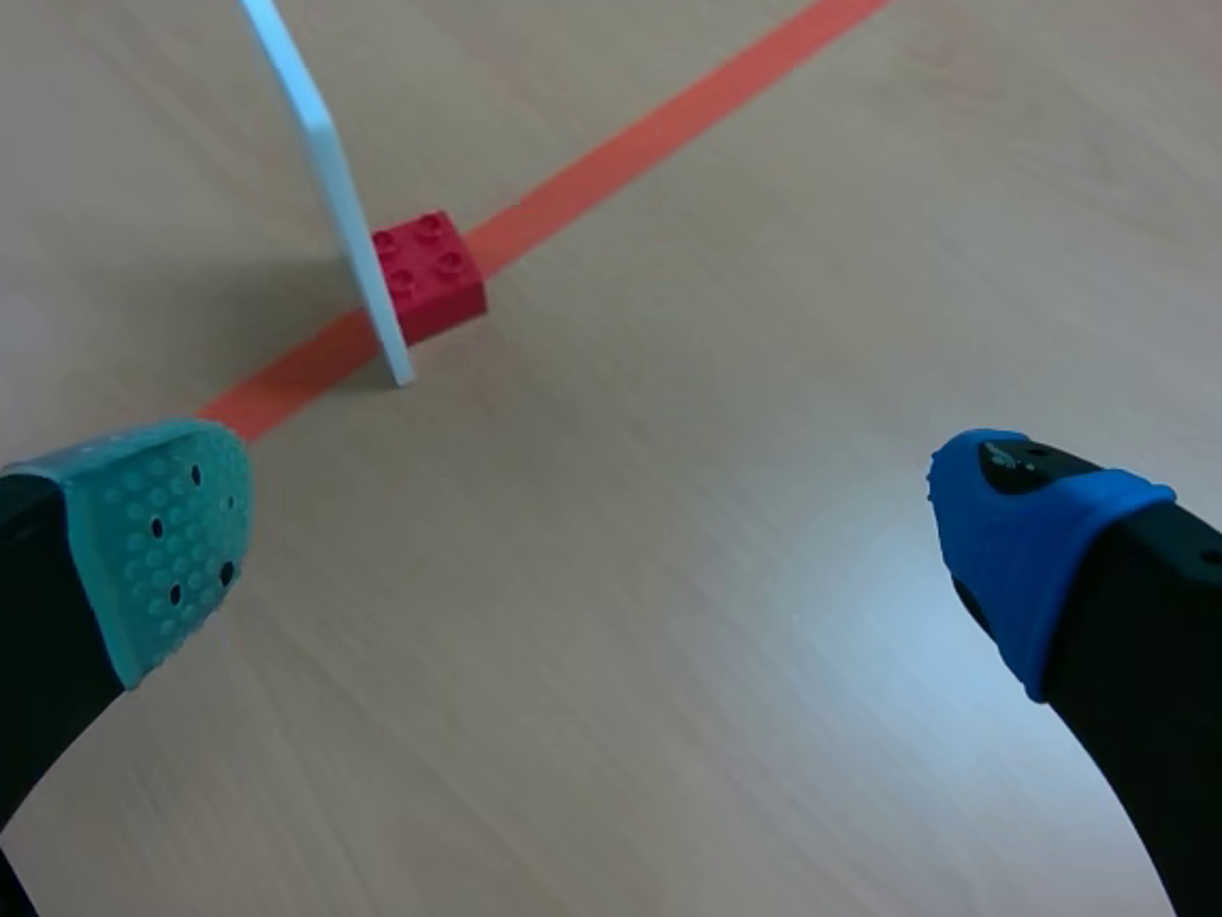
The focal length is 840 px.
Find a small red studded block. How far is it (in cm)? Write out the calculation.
Position in the image: (431, 274)
Endpoints: (413, 221), (450, 328)
Apparent span = √((450 - 413)² + (328 - 221)²) = 113 px
True span ≈ 3.7 cm
Distance from the camera = focal length · true span / apparent span = 840 · 3.7 / 113 = 27.5 cm
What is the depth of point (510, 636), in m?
0.248
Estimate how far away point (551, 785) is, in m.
0.233
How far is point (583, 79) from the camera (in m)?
0.333
